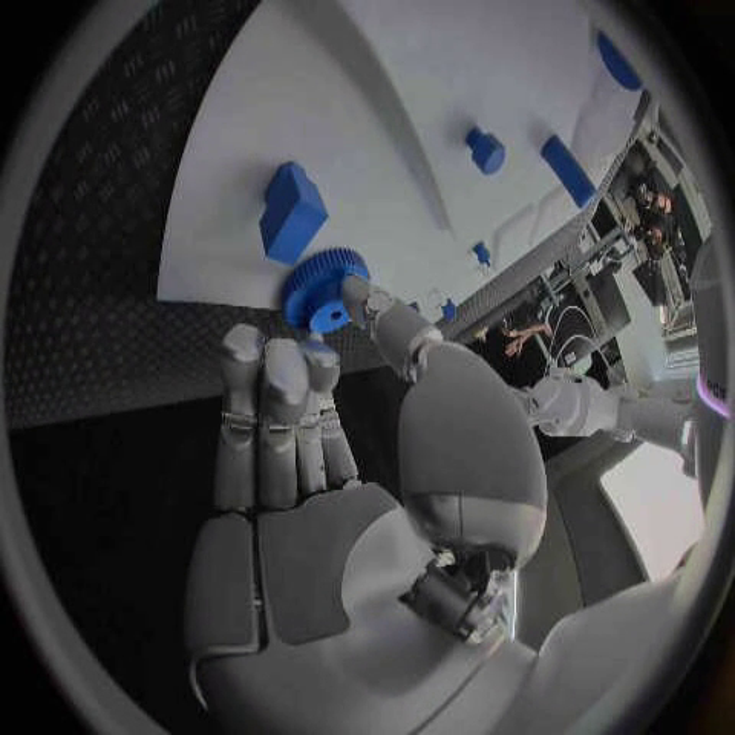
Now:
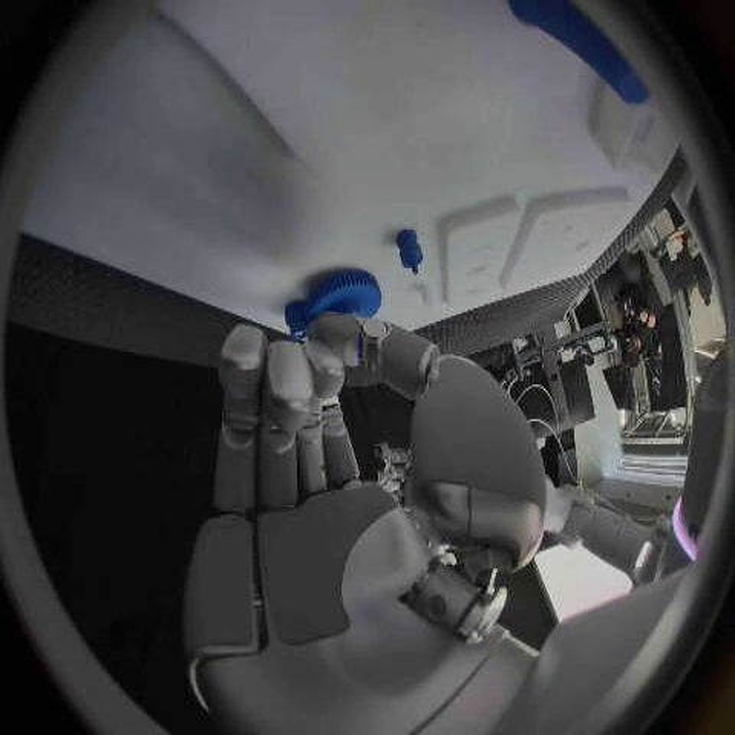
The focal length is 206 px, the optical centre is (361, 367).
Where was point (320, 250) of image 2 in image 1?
[436, 268]
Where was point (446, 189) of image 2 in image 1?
[500, 217]
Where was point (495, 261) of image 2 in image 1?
[524, 236]
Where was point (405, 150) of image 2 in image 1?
[485, 211]
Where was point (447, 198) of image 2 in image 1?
[500, 220]
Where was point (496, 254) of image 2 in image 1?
[525, 233]
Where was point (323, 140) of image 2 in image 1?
[456, 220]
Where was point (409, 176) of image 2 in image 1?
[485, 220]
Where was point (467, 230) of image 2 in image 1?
[510, 231]
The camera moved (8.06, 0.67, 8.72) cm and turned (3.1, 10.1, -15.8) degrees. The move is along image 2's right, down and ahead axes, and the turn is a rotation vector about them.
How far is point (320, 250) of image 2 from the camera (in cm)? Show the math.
In image 1: (436, 268)
Lens distortion: too large to triangulate
Estimated depth ≈ 11.4 cm
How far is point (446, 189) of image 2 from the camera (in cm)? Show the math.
In image 1: (500, 217)
Lens distortion: too large to triangulate
Estimated depth ≈ 8.6 cm
